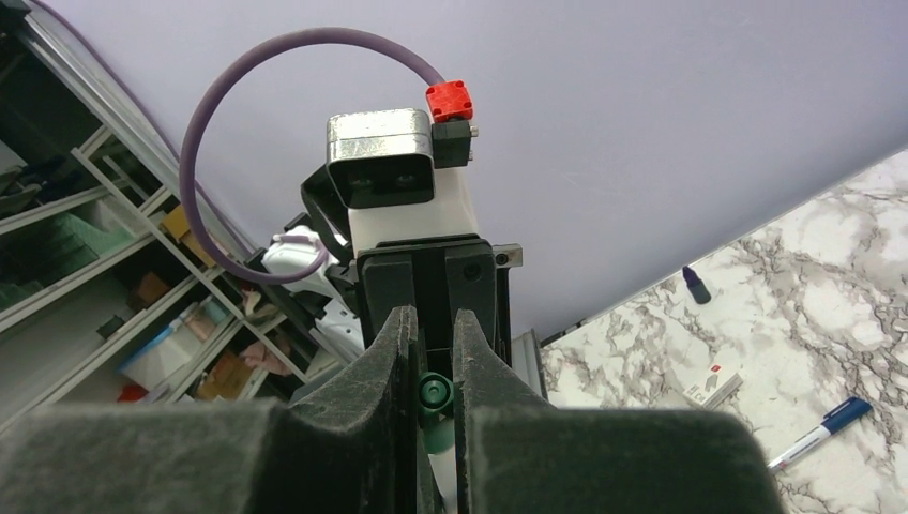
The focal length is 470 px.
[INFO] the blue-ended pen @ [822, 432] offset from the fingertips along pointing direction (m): 0.062
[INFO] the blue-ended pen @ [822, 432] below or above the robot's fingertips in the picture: below
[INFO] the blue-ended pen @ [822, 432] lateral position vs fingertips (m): right 0.328
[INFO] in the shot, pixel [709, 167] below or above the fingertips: above
